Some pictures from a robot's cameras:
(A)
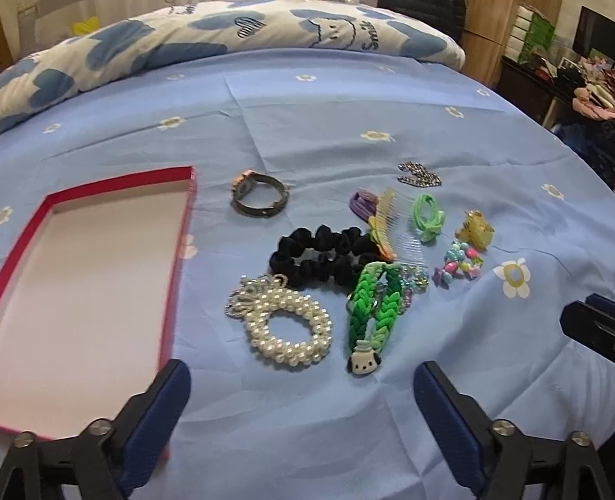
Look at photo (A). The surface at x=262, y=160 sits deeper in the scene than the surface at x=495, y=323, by 151 millimeters.
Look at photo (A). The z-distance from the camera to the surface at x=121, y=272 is 241 millimeters.
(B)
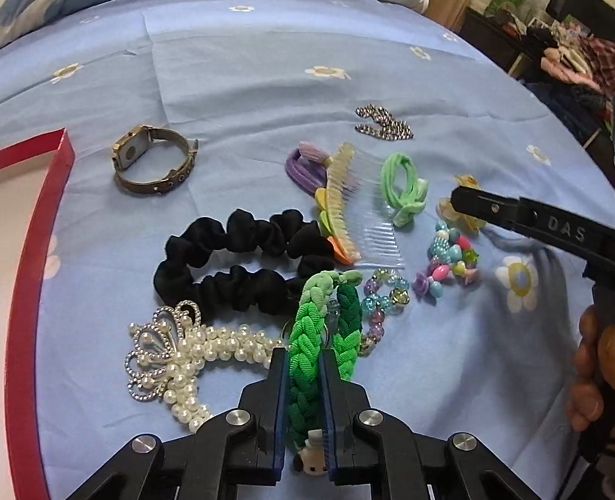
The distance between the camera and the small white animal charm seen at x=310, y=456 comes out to 101 millimeters.
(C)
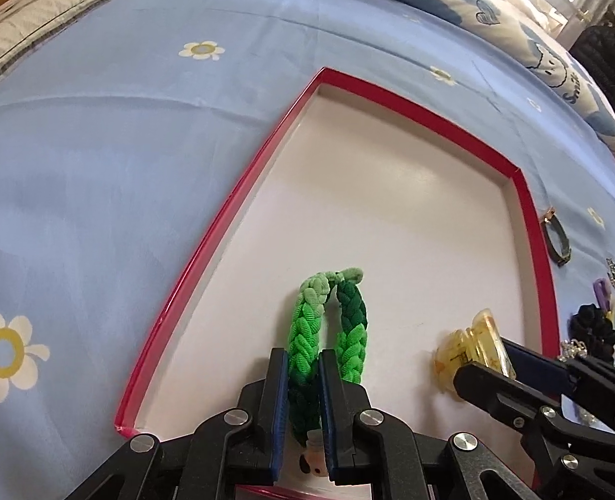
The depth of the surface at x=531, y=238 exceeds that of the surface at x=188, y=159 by 30 millimeters.
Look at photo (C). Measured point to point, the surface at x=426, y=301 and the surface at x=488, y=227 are 107 millimeters apart.
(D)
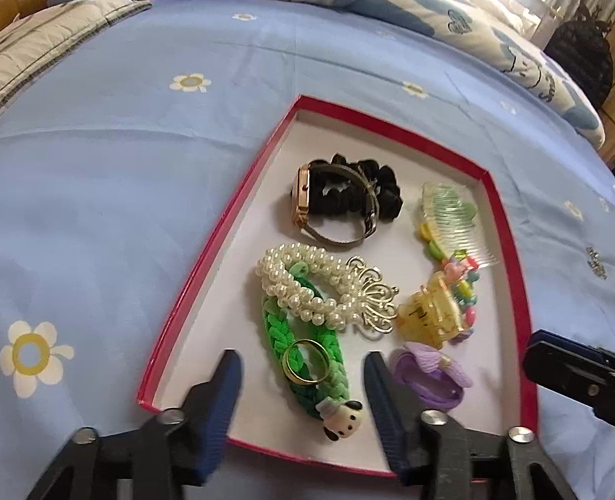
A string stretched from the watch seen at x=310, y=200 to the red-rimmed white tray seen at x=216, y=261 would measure 74 millimeters.
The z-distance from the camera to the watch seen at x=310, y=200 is 201 millimeters.
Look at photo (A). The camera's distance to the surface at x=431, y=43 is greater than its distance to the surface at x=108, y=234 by 658 millimeters.
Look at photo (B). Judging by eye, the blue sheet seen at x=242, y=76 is 280 millimeters from the camera.
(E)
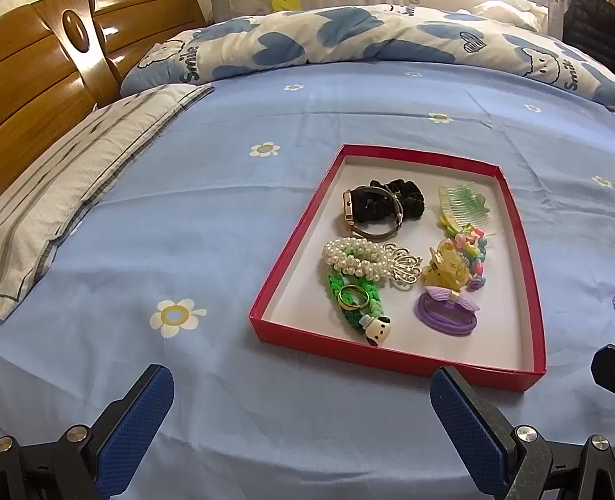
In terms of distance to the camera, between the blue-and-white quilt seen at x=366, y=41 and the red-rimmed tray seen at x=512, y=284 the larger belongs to the blue-and-white quilt.
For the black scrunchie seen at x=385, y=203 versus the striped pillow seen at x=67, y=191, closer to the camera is the black scrunchie.
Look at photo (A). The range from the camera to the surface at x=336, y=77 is 665 millimeters.
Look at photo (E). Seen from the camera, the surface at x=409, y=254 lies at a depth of 276 millimeters.
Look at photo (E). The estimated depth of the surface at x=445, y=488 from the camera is 127 millimeters.
